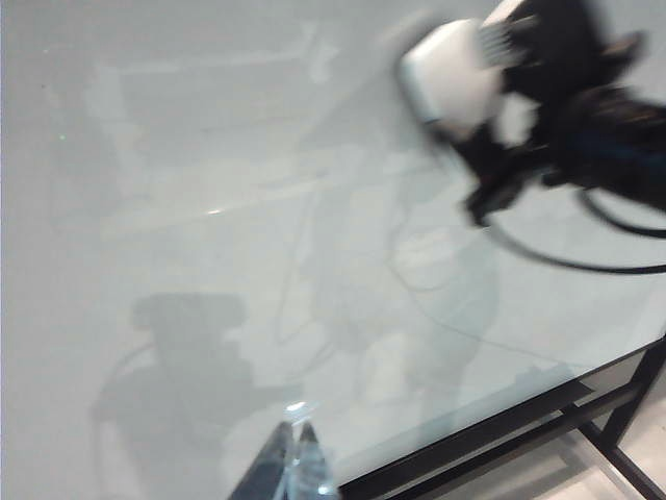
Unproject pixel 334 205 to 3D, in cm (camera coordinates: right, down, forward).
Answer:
(-0.6, -3.5, 35.9)

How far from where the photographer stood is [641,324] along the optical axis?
2.417ft

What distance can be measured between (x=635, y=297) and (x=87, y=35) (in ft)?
2.37

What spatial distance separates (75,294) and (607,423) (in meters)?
1.02

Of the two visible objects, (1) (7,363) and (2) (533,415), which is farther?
(2) (533,415)

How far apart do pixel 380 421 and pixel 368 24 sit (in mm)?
424

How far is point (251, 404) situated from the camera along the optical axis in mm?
437

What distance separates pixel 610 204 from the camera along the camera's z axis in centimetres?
52.6

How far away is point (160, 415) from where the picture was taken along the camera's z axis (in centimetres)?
39.6

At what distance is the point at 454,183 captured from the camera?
403mm

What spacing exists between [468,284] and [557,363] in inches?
11.36

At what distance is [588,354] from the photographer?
27.91 inches

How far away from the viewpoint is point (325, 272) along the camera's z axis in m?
0.39

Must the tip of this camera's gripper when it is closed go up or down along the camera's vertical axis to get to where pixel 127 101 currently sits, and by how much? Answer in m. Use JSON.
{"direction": "up", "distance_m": 0.121}

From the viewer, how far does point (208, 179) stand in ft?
1.01

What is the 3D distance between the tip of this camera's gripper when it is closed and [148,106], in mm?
235

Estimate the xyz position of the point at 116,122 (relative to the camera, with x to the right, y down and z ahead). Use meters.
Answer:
(-0.127, -0.073, 0.267)

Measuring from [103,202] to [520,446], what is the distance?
69.9cm

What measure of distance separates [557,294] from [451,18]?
0.38 metres

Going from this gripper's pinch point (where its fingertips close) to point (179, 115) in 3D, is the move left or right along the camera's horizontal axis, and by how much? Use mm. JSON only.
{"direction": "left", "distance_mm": 86}

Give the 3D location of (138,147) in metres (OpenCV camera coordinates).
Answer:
(-0.119, -0.061, 0.279)

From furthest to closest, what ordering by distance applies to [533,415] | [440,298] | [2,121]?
[533,415] → [440,298] → [2,121]

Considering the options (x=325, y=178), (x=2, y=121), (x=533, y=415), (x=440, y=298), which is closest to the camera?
(x=2, y=121)

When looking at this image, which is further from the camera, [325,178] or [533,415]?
[533,415]

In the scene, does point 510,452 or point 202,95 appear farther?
point 510,452

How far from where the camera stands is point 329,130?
0.32 meters

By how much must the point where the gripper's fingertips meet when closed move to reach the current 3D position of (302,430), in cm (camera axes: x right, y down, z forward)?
(-3.2, 14.9, 39.9)
